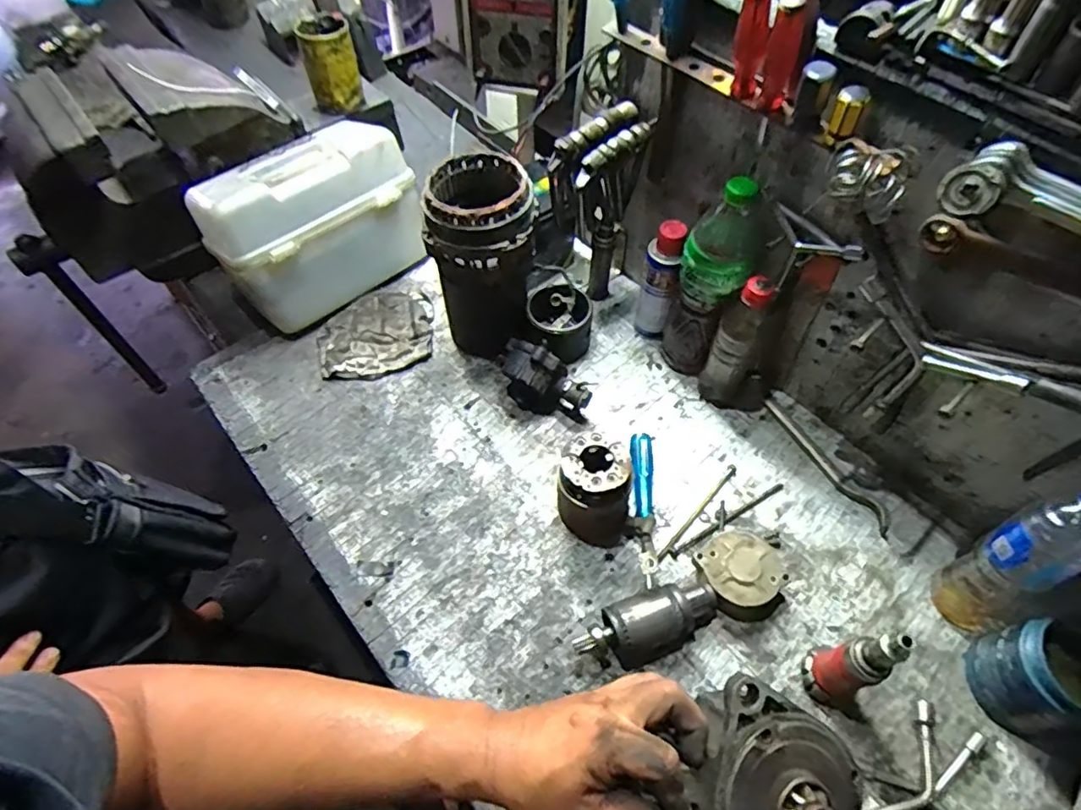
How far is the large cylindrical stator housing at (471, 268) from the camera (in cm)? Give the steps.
Opposite edges: (478, 152), (478, 357)
Actual size ≈ 26.0 cm
Apparent size = 357 − 152 = 205 px
Focal length ≈ 590 px
Distance from the camera = focal length × actual size ÷ apparent size = 590 × 26.0 ÷ 205 = 74.8 cm
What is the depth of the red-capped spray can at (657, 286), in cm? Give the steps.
Opposite edges: (671, 219), (648, 338)
Actual size ≈ 15.7 cm
Apparent size = √((671 − 648)² + (338 − 219)²) = 121 px
Distance from the camera = focal length × actual size ÷ apparent size = 590 × 15.7 ÷ 121 = 76.6 cm
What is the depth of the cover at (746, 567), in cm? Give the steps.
Opposite edges: (712, 536), (773, 598)
Actual size ≈ 9.1 cm
Apparent size = √((773 − 712)² + (598 − 536)²) = 87 px
Distance from the camera = focal length × actual size ÷ apparent size = 590 × 9.1 ÷ 87 = 61.7 cm
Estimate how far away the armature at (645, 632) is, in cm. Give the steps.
Opposite edges: (579, 654), (713, 592)
Actual size ≈ 14.8 cm
Apparent size = √((713 − 579)² + (654 − 592)²) = 148 px
Distance from the camera = focal length × actual size ÷ apparent size = 590 × 14.8 ÷ 148 = 59.0 cm
